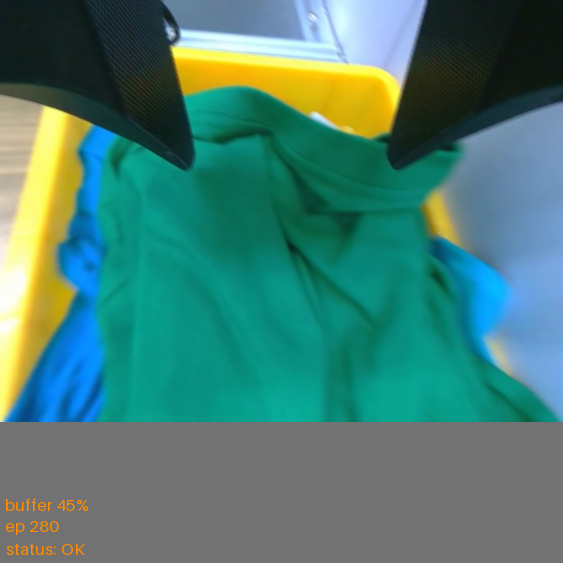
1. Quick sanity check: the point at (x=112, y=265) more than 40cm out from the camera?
no
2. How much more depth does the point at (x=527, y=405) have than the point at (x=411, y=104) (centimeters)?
4.7
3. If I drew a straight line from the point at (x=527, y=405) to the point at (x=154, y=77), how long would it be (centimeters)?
22.2
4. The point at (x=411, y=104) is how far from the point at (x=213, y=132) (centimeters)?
10.7
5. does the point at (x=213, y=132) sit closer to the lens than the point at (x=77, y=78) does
no
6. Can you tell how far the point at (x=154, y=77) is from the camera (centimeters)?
10.2
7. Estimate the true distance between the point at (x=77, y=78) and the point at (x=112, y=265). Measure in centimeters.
12.8
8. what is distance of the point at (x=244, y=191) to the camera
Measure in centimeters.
18.4
